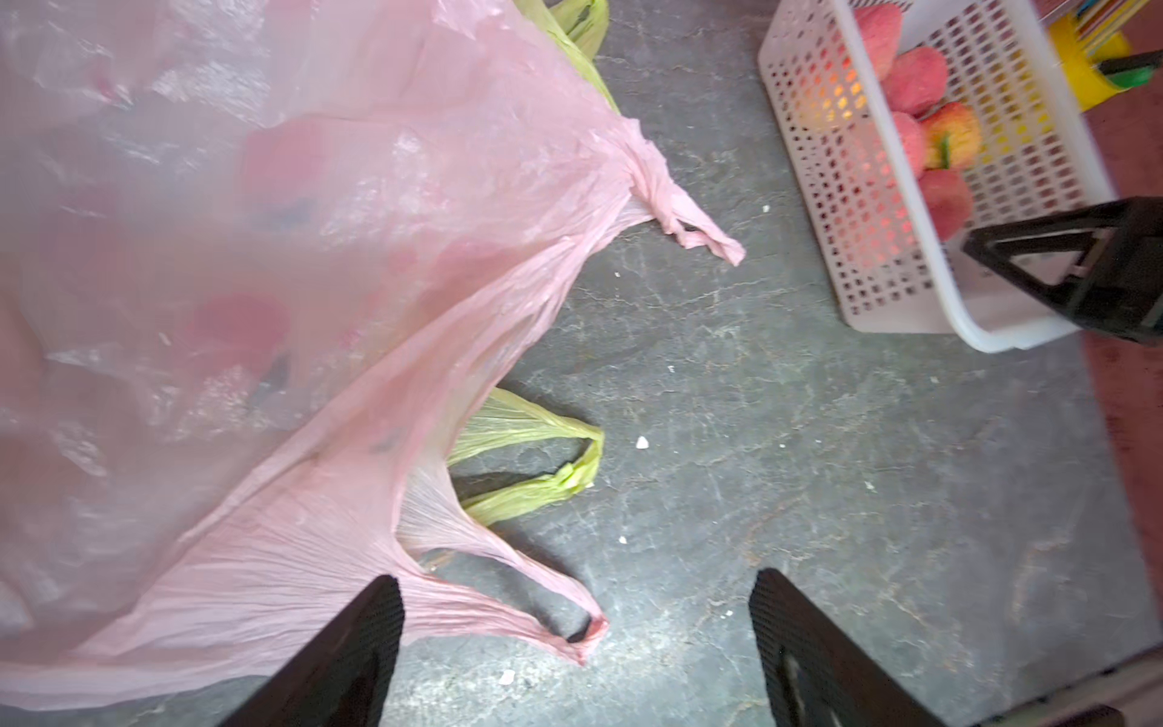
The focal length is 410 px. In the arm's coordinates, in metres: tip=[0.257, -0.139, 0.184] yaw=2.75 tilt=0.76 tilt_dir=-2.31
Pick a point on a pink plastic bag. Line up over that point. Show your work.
Pink plastic bag: at (312, 198)
Spot straight below the gripper: (493, 515)
Gap right in the picture ≈ -0.109 m
Gap up in the picture ≈ 0.163 m
Picture right, in the arm's axes = (cos(yaw), sin(yaw)) = (cos(2.75), sin(2.75)) = (-0.924, 0.382)
Picture up, in the arm's axes = (-sin(yaw), cos(yaw)) = (-0.382, -0.924)
Move = gap right · picture right + gap up · picture up = -0.109 · (-0.924, 0.382) + 0.163 · (-0.382, -0.924) = (0.038, -0.192) m
Target = tip + move = (0.257, -0.139) + (0.038, -0.192) = (0.295, -0.331) m
Length of the move = √(0.038² + (-0.192)²) = 0.196 m
Already lined up (within 0.02 m)? 0.196 ≥ 0.02, so no
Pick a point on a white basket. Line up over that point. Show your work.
White basket: at (910, 286)
Spot straight below the gripper: (493, 515)
Gap right in the picture ≈ 0.287 m
Gap up in the picture ≈ 0.146 m
Picture right, in the arm's axes = (cos(yaw), sin(yaw)) = (cos(2.75), sin(2.75)) = (-0.924, 0.382)
Picture up, in the arm's axes = (-sin(yaw), cos(yaw)) = (-0.382, -0.924)
Move = gap right · picture right + gap up · picture up = 0.287 · (-0.924, 0.382) + 0.146 · (-0.382, -0.924) = (-0.321, -0.025) m
Target = tip + move = (0.257, -0.139) + (-0.321, -0.025) = (-0.064, -0.164) m
Length of the move = √((-0.321)² + (-0.025)²) = 0.322 m
Already lined up (within 0.02 m)? 0.322 ≥ 0.02, so no
